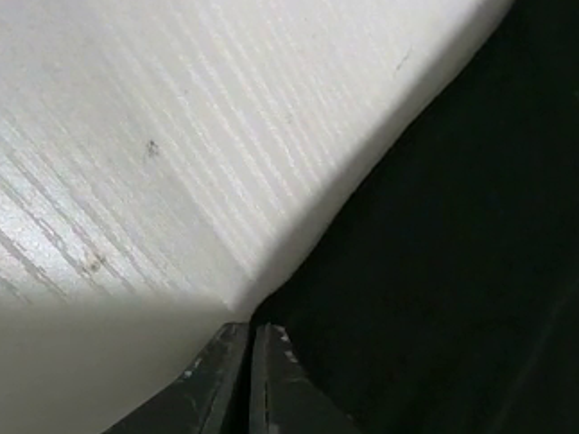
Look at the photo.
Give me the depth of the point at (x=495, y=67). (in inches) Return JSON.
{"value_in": 8.1}
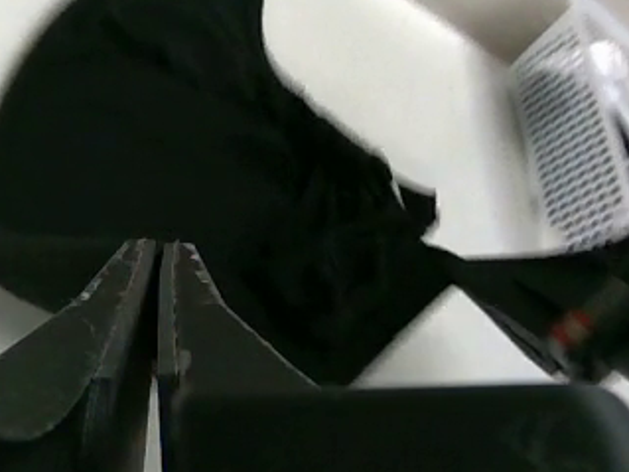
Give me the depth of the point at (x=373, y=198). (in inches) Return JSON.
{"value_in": 23.2}
